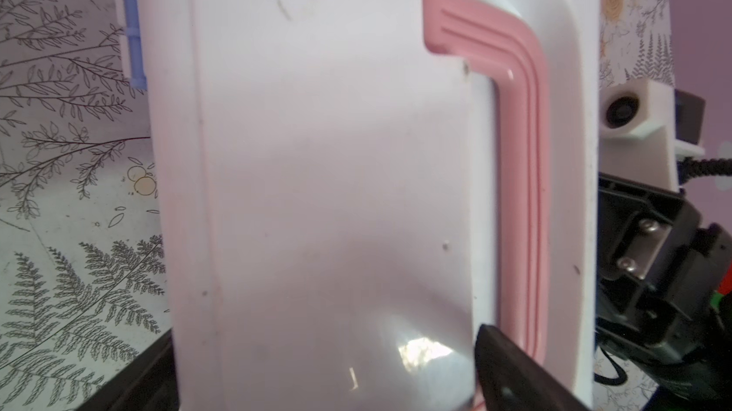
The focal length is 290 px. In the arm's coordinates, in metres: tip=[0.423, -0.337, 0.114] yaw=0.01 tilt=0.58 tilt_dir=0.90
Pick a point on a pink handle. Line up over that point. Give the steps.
Pink handle: pixel (468, 28)
Spot straight below the gripper: (334, 340)
Offset right in the picture ≈ 0.033 m
Offset up in the picture ≈ 0.090 m
Picture right, in the arm's axes = (cos(yaw), sin(yaw)) = (cos(0.01), sin(0.01)) = (1.000, 0.010)
Picture up, in the arm's axes = (-sin(yaw), cos(yaw)) = (-0.010, 1.000)
Move = offset right × picture right + offset up × picture up = 0.033 × (1.000, 0.010) + 0.090 × (-0.010, 1.000) = (0.032, 0.090) m
Target = tip + move = (0.423, -0.337) + (0.032, 0.090) = (0.455, -0.247) m
Distance to move = √(0.032² + 0.090²) = 0.096 m
Already lined up (within 0.02 m)? 0.096 ≥ 0.02, so no
